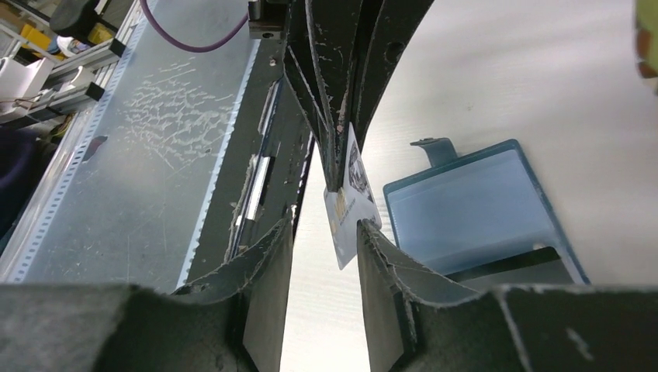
[INFO] pixel (215, 63) camera depth: 48.2 cm
[INFO] depth at pixel (523, 136): 24.1 cm
[INFO] 3D dist pixel (488, 275) to pixel (17, 43): 394.6 cm
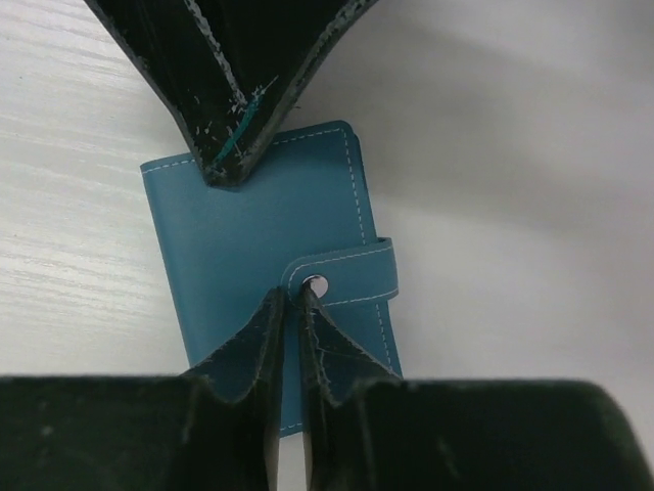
[INFO] pixel (633, 363) camera depth: 21.8 cm
[INFO] depth at pixel (581, 214): 20.3 cm
[INFO] 3D dist pixel (426, 357) to pixel (404, 95): 10.8 cm
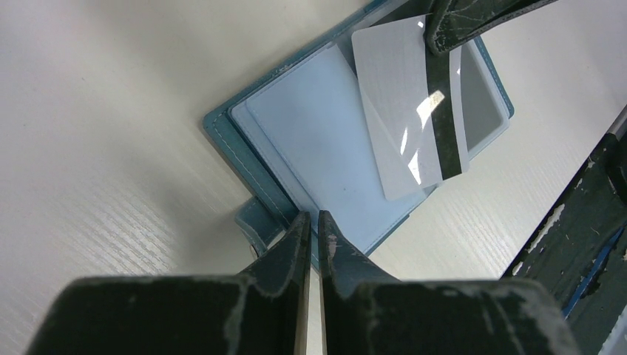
[INFO] pixel (97, 235) camera depth: 12.6 cm
[INFO] depth at pixel (90, 259): 12.6 cm
[INFO] 3D dist pixel (438, 265) to pixel (90, 259): 17.4 cm
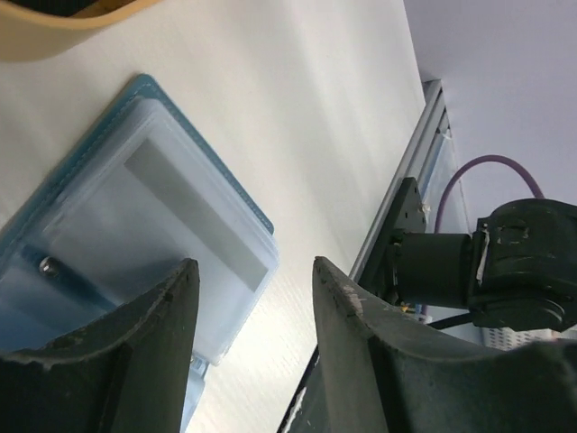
[INFO] pixel (284, 219) camera depth: 23.0 cm
[INFO] depth at pixel (390, 16): 38.5 cm
[INFO] 3D dist pixel (45, 306) to pixel (89, 161): 4.7 cm
